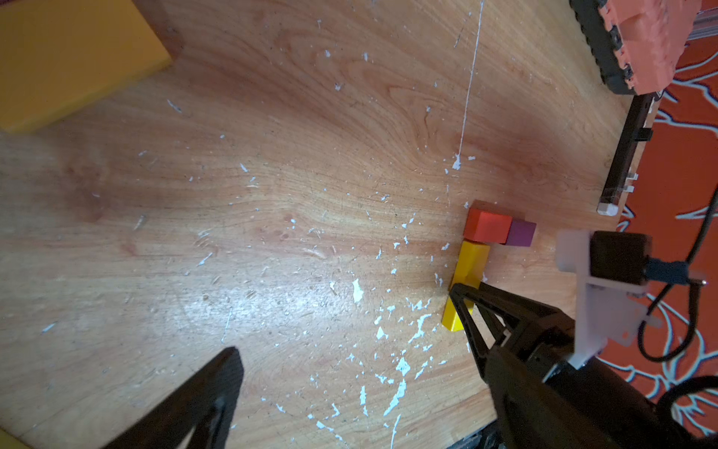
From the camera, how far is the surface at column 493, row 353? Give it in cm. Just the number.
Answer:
9.3
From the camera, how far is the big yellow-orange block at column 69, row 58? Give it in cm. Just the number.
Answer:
9.1
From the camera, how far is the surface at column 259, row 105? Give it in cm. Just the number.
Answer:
13.9
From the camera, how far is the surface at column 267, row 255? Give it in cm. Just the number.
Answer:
15.9
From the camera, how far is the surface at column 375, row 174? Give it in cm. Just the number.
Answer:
18.8
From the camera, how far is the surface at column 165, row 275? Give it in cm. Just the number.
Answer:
13.3
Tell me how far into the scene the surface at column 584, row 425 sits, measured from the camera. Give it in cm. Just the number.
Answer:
6.1
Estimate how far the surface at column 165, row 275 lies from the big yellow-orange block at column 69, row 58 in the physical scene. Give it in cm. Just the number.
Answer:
9.3
